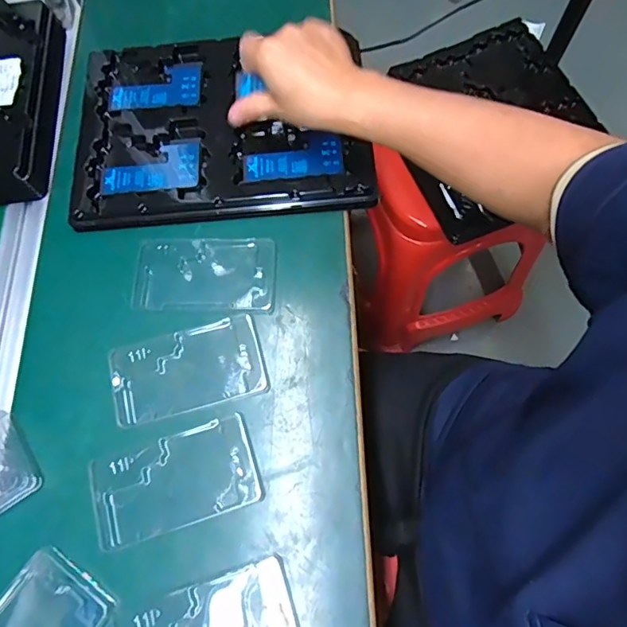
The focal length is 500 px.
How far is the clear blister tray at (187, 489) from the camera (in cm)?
39.8
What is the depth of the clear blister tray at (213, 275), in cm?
45.7
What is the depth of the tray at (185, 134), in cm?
50.1
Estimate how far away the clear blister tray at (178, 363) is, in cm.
42.9
